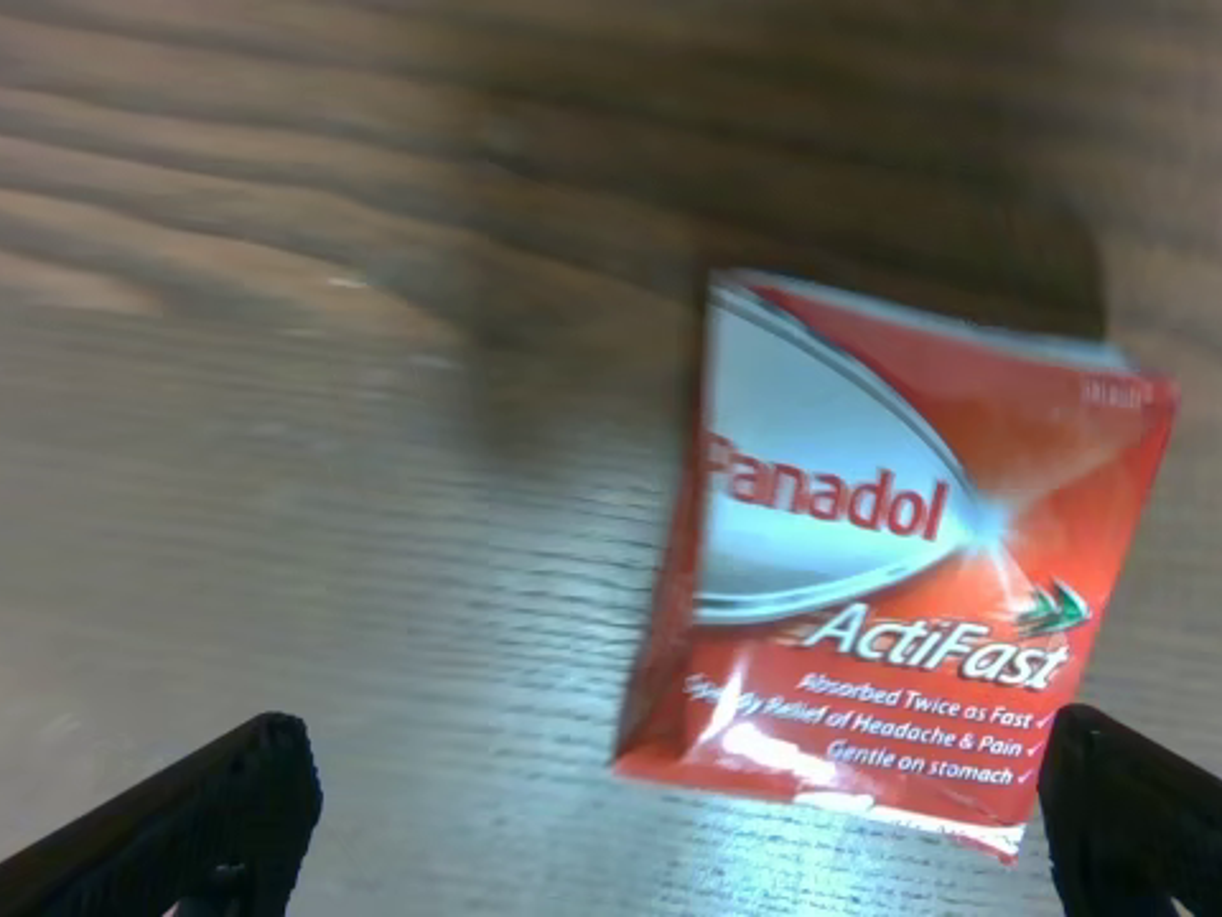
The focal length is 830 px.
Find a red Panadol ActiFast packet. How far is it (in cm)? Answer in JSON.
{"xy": [907, 599], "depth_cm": 12.2}
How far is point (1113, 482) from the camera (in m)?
0.12
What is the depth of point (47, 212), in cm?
15.7
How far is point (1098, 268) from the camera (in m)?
0.15
